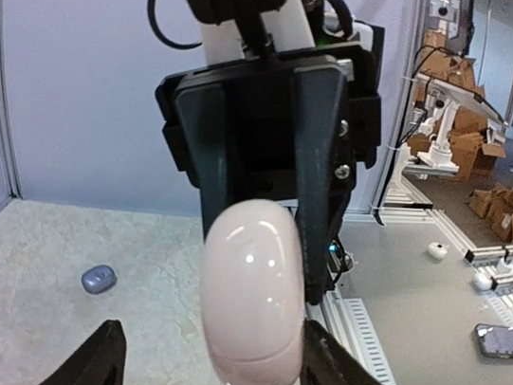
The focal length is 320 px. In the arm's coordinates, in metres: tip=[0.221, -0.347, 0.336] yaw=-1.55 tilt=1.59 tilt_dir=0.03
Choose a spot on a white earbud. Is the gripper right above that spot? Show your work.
White earbud: at (251, 284)
Where the gripper would land: (210, 339)
Gap right in the image ≈ 0.007 m
Gap up in the image ≈ -0.007 m, after correcting for the viewing angle (in raw pixels, the point is above the landing spot)
Image right, in the arm's axes = (cos(yaw), sin(yaw)) = (cos(-1.55), sin(-1.55)) = (0.021, -1.000)
Image up, in the arm's axes = (-sin(yaw), cos(yaw)) = (1.000, 0.021)
Move = gap right * image right + gap up * image up = 0.007 * (0.021, -1.000) + (-0.007) * (1.000, 0.021) = (-0.007, -0.007) m
Goal = tip + move = (0.221, -0.347) + (-0.007, -0.007) = (0.214, -0.354) m
Distance to move = sqrt((-0.007)^2 + (-0.007)^2) = 0.010 m
Lined up (within 0.02 m)? 0.010 < 0.02, so yes
